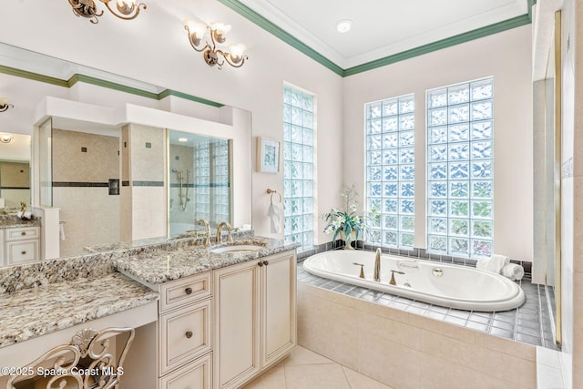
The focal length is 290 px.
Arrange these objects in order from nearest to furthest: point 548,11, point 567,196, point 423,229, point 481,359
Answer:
point 567,196 < point 548,11 < point 481,359 < point 423,229

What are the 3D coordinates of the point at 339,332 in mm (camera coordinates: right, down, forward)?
(353, 1015, 2109)

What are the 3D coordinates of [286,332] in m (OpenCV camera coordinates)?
(-0.04, 0.98, 2.04)

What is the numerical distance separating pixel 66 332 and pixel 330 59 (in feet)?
10.9

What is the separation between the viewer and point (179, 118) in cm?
201

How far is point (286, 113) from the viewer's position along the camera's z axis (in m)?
2.94

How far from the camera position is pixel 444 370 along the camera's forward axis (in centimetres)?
167

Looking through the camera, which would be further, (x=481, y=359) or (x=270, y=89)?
(x=270, y=89)

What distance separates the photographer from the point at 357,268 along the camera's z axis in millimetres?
3104

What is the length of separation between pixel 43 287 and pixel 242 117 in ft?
5.64

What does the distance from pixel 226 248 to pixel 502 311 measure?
1869 millimetres

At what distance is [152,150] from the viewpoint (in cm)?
185

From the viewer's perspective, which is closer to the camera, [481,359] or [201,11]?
[481,359]

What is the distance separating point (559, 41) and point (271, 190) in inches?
81.4

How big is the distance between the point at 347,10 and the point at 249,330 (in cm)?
270

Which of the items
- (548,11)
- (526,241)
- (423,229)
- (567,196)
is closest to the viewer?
(567,196)

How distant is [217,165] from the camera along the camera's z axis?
2.28 m

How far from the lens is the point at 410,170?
312 centimetres

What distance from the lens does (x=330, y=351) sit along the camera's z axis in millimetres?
2158

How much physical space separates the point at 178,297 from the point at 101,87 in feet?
4.20

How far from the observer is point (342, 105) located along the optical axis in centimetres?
360

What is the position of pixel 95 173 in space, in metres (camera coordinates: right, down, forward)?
(-1.09, -0.12, 1.59)

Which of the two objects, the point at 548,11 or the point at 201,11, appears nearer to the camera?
the point at 548,11
